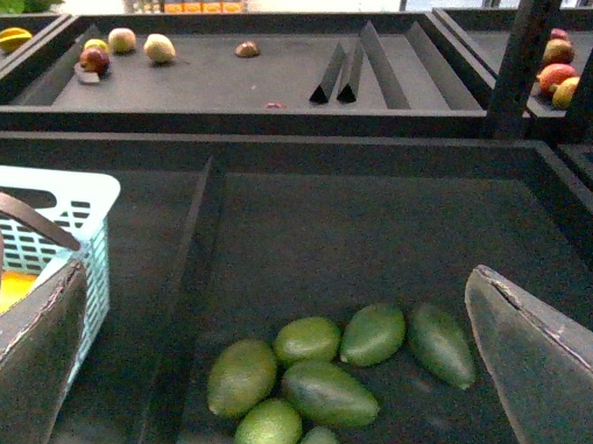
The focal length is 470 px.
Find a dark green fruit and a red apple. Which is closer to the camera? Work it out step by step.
Dark green fruit: at (438, 342), depth ≈ 51.0 cm
Red apple: at (93, 60), depth ≈ 128.4 cm
Compare the depths: 51.0 < 128.4
Closer: dark green fruit
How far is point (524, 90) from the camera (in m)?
0.79
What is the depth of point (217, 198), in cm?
78.9
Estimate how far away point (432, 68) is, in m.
1.20
